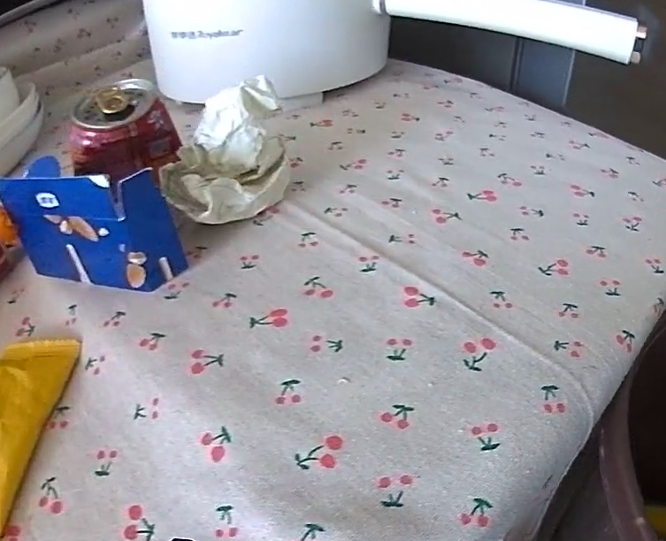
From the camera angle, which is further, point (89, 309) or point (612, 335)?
point (89, 309)

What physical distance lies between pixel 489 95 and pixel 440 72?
0.234 feet

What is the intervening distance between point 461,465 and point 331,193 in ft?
0.628

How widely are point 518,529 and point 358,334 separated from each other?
0.104m

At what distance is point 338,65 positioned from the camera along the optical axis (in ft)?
1.389

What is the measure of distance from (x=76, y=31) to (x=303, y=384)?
0.513m

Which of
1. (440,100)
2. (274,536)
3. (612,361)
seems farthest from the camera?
(440,100)

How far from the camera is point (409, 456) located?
18.0cm

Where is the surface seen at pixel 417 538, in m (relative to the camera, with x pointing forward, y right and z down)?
(0.155, 0.025, 0.084)

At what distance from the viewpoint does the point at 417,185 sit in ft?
1.064

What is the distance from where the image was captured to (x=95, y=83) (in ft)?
1.712

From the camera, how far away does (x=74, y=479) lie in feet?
0.632

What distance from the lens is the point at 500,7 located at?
36.8 centimetres

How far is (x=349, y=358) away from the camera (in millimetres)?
216

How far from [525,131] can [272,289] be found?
9.62 inches

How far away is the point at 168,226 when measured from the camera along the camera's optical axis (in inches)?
10.00

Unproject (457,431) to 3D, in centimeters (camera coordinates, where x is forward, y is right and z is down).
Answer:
(18.5, 4.5, 5.8)

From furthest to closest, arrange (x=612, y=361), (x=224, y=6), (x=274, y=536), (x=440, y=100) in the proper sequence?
(x=440, y=100) → (x=224, y=6) → (x=612, y=361) → (x=274, y=536)

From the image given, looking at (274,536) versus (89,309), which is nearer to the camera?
(274,536)

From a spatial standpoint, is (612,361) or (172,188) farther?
(172,188)

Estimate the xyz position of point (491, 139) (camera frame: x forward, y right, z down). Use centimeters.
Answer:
(37.6, 11.0, -9.9)

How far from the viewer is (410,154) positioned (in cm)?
35.7

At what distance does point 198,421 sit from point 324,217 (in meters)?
0.140
